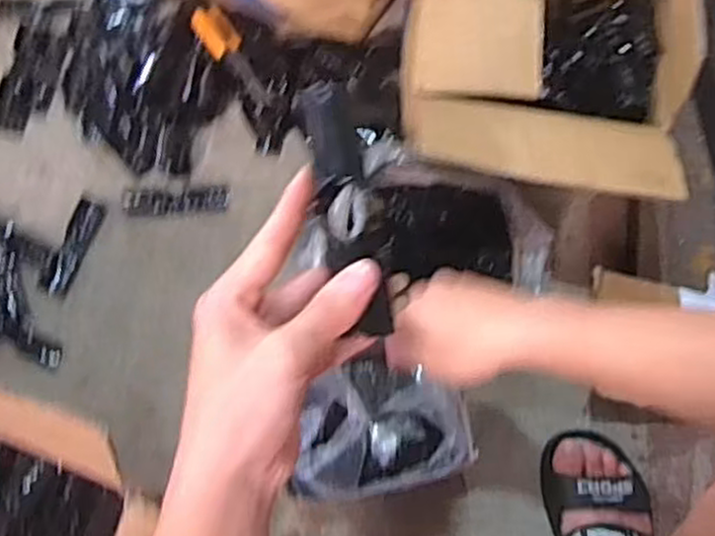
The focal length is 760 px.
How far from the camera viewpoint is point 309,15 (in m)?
0.920

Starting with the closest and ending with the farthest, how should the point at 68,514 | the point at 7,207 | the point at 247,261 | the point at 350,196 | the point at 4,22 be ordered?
the point at 247,261 < the point at 68,514 < the point at 350,196 < the point at 7,207 < the point at 4,22

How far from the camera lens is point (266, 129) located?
95.2 cm

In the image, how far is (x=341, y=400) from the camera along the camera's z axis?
739 mm

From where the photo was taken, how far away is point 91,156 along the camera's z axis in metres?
0.934

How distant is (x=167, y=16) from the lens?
3.183 feet

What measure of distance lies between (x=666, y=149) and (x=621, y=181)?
7.6 centimetres

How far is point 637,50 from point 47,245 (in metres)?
0.724

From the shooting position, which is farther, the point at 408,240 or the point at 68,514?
the point at 408,240

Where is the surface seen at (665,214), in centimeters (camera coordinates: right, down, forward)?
(36.0, -6.2, 89.3)

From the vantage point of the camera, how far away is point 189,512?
13.34 inches

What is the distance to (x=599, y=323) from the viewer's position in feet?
1.647

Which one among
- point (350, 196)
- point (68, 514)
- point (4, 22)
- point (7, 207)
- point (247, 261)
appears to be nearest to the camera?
point (247, 261)

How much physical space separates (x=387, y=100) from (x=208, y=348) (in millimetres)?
648

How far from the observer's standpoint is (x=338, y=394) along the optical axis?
75.7 cm

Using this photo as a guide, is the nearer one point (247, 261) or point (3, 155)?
point (247, 261)

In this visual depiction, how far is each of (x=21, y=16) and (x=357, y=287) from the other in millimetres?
857

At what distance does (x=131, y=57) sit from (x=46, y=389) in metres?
0.422

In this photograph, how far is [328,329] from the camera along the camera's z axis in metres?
0.361

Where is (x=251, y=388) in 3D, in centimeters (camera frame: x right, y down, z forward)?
(-4.9, 5.5, 34.6)

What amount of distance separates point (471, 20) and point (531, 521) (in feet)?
1.856

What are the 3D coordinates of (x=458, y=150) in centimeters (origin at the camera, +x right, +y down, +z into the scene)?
(9.9, -11.5, 74.3)

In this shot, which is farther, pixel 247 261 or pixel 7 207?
pixel 7 207
